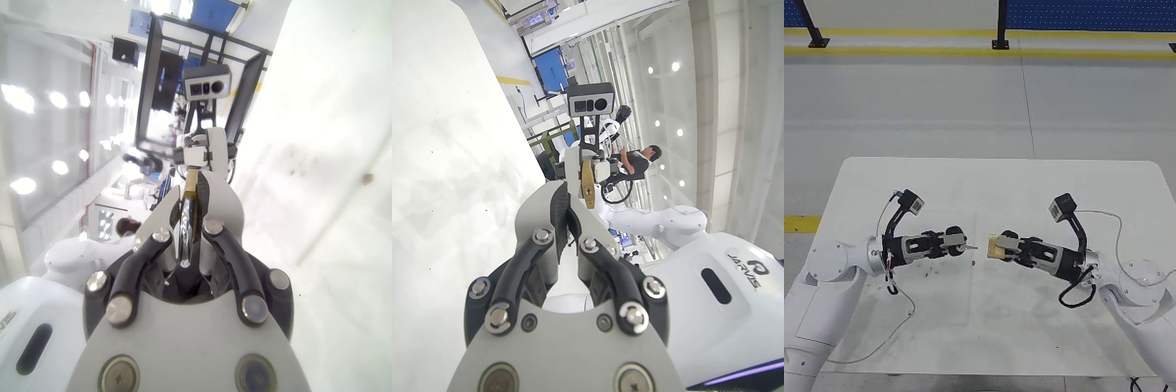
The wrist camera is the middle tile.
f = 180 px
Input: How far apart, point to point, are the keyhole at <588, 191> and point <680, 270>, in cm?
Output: 32.5 cm
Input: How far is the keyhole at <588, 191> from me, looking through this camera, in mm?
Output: 182 mm
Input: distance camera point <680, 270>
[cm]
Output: 38.4 cm
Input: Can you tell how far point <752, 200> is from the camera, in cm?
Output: 351.3 cm
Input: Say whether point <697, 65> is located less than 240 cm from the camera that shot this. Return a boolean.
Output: false
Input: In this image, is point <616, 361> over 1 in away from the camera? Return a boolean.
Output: true
